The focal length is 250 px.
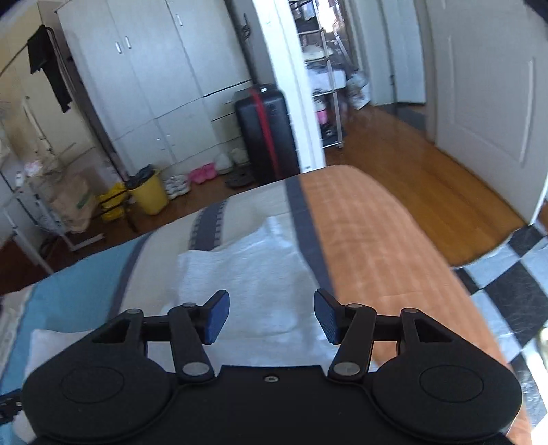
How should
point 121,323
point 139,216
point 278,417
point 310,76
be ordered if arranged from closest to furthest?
point 278,417 → point 121,323 → point 310,76 → point 139,216

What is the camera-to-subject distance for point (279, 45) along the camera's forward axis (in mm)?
885

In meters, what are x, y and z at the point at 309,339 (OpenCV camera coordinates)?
(0.038, 0.101, 0.237)

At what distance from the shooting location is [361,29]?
1.556m

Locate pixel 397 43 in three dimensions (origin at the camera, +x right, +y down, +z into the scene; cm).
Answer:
(114.2, -174.1, 157.4)

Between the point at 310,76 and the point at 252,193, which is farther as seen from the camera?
the point at 310,76

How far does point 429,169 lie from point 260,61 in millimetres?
1062

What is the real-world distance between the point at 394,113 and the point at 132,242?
2156mm

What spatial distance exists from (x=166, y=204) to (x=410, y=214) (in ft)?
4.539

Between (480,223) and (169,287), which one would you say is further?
(480,223)

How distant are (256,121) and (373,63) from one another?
1.712m

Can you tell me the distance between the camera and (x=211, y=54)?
1.327 metres

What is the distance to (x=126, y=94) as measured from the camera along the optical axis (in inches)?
50.40

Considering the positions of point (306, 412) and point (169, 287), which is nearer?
point (306, 412)

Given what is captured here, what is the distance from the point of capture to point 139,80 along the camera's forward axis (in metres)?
1.261

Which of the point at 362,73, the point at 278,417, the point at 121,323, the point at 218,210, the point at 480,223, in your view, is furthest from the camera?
the point at 362,73

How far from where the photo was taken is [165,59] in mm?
1241

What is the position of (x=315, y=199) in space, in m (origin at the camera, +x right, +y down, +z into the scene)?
(0.076, -0.064, 0.417)

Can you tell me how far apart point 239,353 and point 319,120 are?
5.297 ft

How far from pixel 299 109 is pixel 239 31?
2.664 ft

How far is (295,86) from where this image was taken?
3.323 ft

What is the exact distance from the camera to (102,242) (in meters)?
1.466

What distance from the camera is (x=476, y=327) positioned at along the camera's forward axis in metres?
0.214
